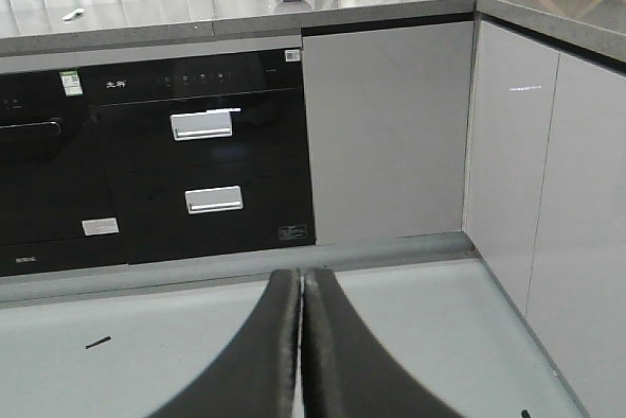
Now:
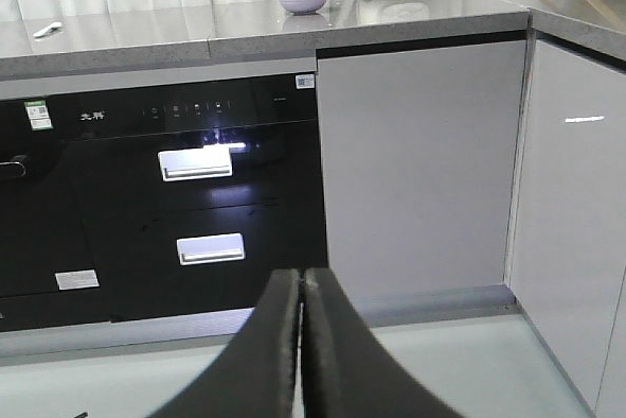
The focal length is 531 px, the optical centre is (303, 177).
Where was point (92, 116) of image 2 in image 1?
[116, 84]
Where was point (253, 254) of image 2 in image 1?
[250, 204]
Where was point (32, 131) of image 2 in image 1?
[65, 96]
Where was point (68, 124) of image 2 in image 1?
[95, 91]
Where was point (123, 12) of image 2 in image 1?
[134, 1]
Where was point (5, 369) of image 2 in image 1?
[36, 307]
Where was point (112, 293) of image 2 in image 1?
[130, 239]
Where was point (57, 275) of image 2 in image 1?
[83, 222]
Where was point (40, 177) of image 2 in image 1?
[71, 137]
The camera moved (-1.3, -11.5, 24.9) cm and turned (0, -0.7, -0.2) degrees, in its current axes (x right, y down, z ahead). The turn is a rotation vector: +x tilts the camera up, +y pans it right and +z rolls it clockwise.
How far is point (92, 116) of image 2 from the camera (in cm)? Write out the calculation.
Same point in image 1: (116, 84)
Lens distortion: small
Corrected for the turn = (116, 84) rotated by (0, 0.7, 0.2) degrees = (124, 84)
Disparity in x = 124 - 92 = 32 px
Pixels from centre = 124 - 303 = -179 px
Depth = (focal length × move right - pixels from centre × move ahead) / disparity = (531 × (-1.3) - (-179) × 24.9) / 32 = (-690.3 - (-4457.1)) / 32 = 3766.8 / 32 = 117.7 cm
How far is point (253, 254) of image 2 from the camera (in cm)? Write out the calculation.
Same point in image 1: (250, 204)
Lens distortion: small
Corrected for the turn = (250, 204) rotated by (0, 0.7, 0.2) degrees = (256, 204)
Disparity in y = 204 - 254 = -50 px
Pixels from centre = 204 - 177 = 27 px
Depth = (focal length × move down - pixels from centre × move ahead) / disparity = (531 × (-11.5) - 27 × 24.9) / (-50) = (-6106.5 - 672.3) / (-50) = -6778.8 / (-50) = 135.6 cm
